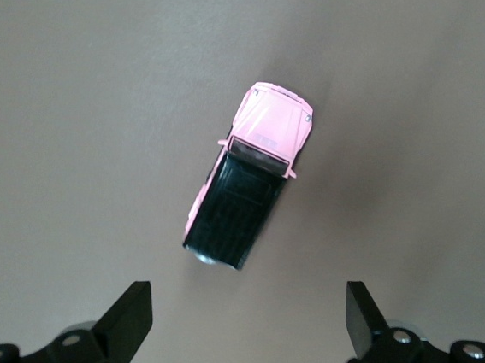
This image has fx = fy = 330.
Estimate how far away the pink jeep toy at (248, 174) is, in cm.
22.3
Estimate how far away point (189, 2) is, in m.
0.23
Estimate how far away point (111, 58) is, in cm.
23.3
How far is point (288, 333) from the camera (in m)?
0.28
